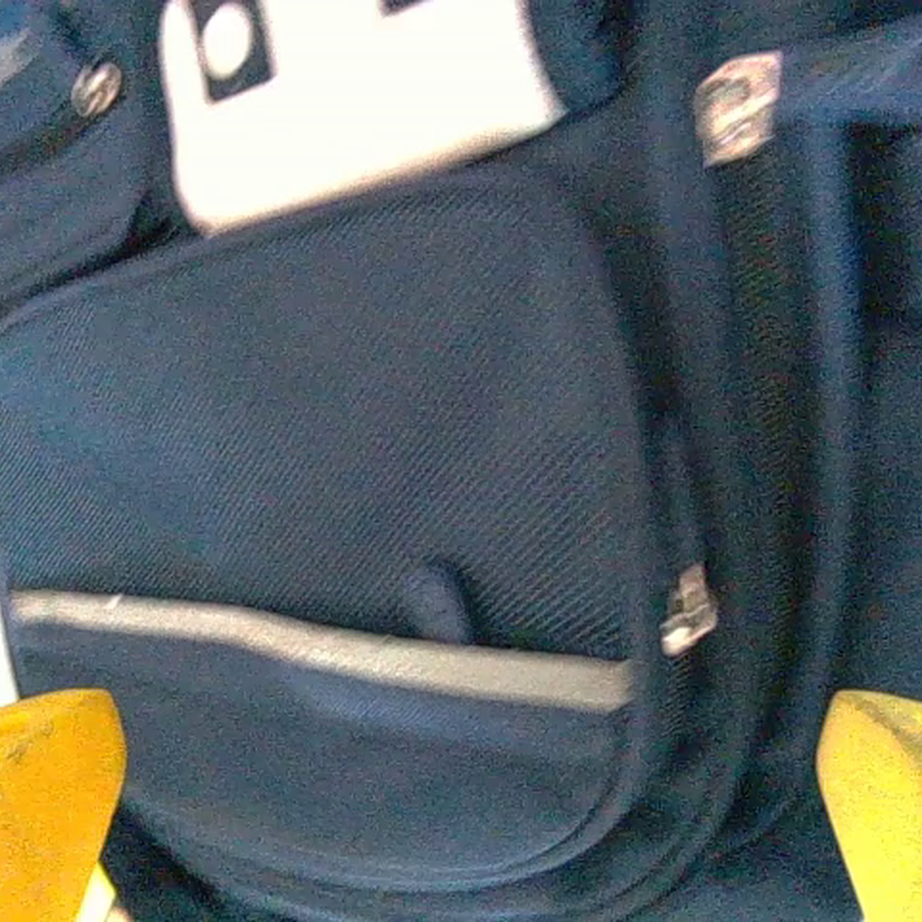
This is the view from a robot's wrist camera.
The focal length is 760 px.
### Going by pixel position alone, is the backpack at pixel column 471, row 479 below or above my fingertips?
above

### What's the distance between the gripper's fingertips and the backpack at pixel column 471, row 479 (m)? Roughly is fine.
0.07

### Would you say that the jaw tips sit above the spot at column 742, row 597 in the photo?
no

